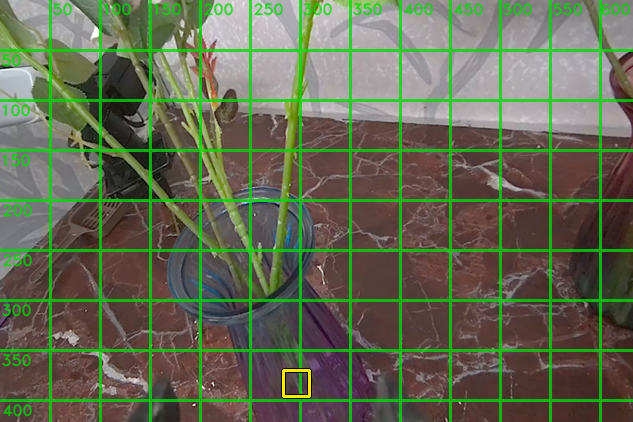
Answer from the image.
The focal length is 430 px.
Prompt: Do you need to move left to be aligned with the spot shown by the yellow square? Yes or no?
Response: no

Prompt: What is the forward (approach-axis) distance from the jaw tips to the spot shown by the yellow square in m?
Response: Looks like 0.145 metres.

